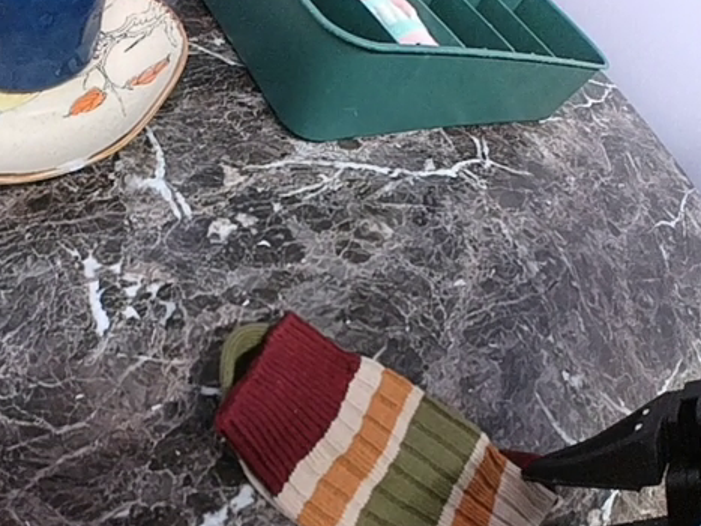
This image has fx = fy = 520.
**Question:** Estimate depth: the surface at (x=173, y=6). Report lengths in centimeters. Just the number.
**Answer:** 33.3

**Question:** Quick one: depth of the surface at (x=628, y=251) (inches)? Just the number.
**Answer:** 15.7

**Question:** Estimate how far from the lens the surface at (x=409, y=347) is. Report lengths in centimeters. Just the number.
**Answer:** 25.5

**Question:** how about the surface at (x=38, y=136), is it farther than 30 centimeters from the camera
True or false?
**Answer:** false

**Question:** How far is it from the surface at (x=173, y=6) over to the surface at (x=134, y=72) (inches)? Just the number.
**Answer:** 4.1

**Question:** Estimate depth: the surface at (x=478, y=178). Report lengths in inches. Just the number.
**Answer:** 14.0

